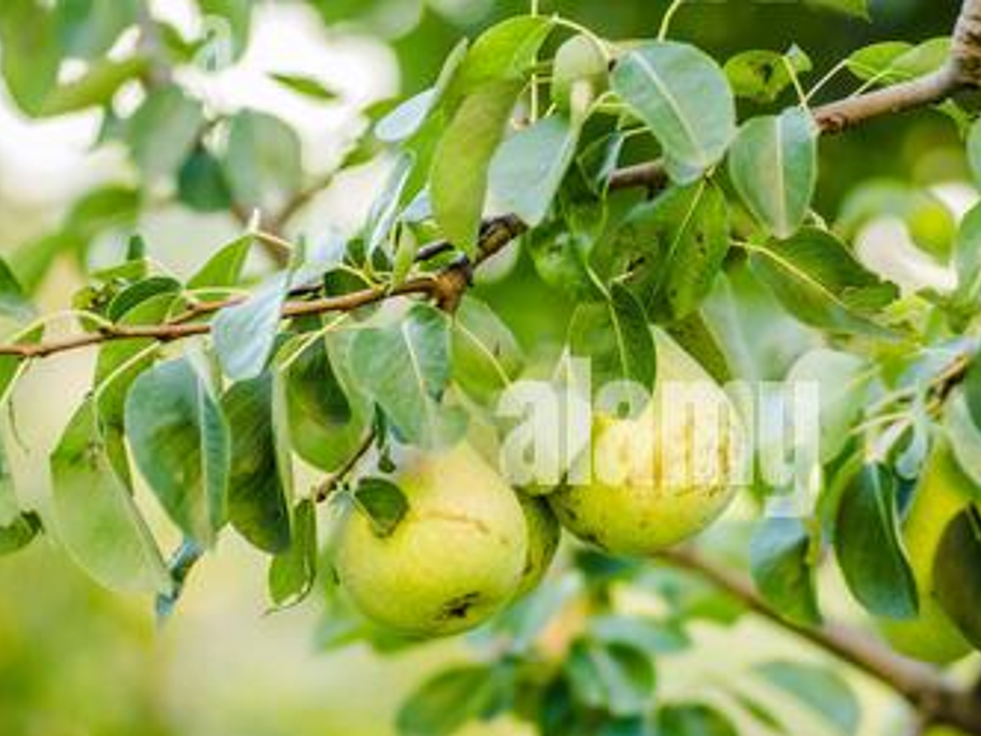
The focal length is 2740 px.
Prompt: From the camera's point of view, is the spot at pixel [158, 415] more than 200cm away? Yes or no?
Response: No

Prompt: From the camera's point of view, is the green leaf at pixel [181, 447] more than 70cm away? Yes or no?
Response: Yes

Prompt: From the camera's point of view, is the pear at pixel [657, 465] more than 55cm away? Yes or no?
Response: Yes

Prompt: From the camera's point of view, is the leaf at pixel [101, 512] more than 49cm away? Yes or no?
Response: Yes

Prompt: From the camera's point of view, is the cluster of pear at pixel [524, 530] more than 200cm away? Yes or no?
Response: No

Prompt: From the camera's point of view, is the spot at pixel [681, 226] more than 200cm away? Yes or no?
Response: No

